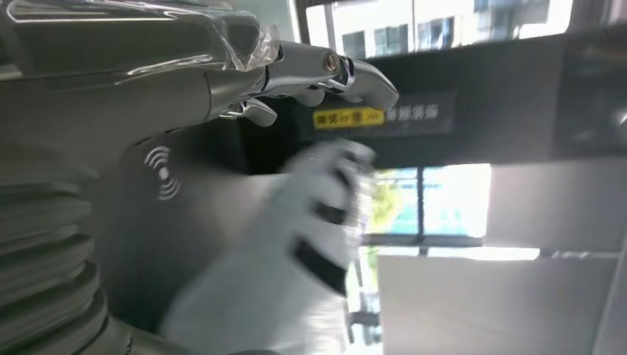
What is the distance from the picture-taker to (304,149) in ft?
1.27

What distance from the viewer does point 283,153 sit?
15.71 inches

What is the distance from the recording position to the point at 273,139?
15.57 inches

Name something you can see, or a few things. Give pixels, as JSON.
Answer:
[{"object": "blurred white package", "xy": [295, 244]}]
